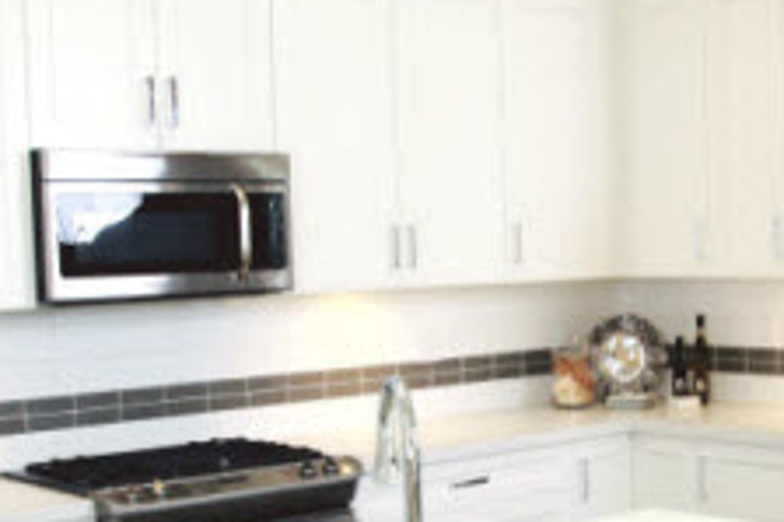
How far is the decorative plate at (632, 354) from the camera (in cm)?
532.0
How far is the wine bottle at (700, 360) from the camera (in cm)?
532.0
